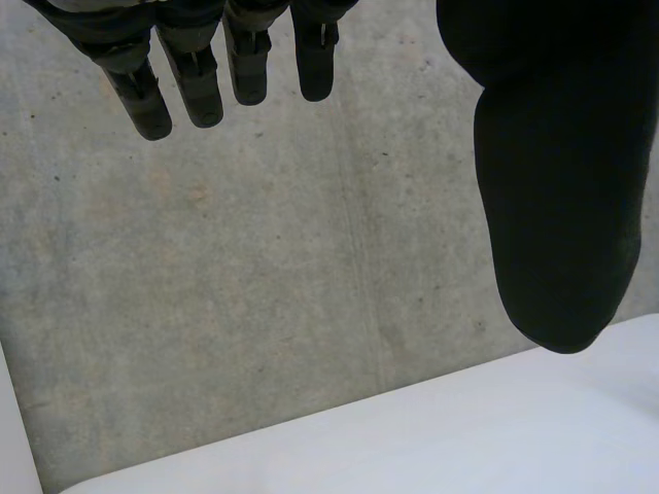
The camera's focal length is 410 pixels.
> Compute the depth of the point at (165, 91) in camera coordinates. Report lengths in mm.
627
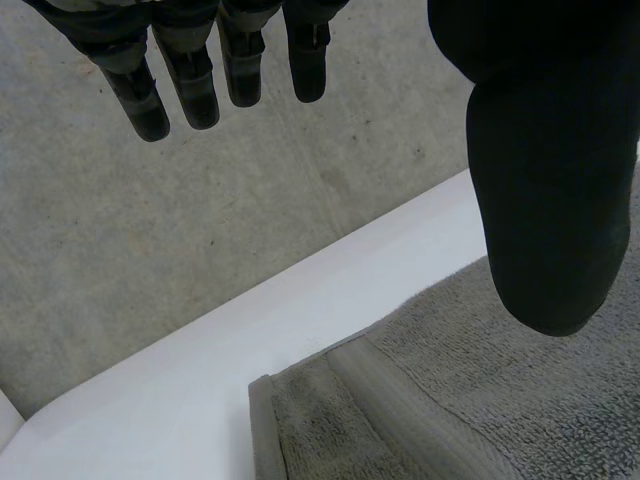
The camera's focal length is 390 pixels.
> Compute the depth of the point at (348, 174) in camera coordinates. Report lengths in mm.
714
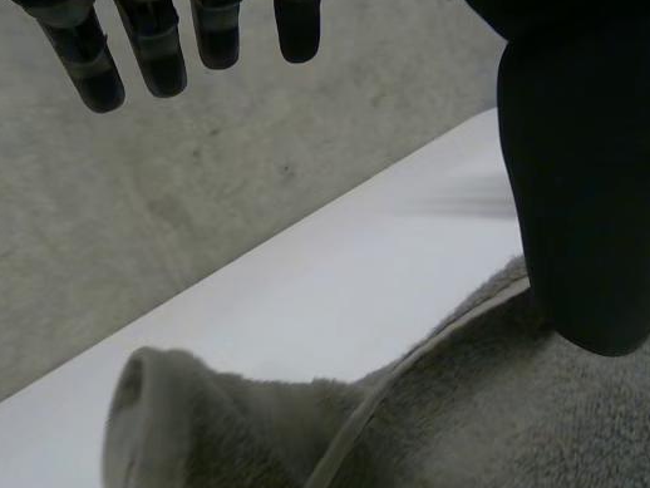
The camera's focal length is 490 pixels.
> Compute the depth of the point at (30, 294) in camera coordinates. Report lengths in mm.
553
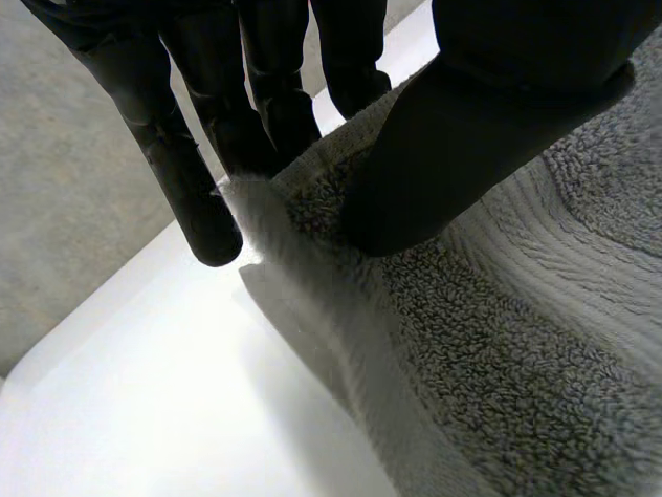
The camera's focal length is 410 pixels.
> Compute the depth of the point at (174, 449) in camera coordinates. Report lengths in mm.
285
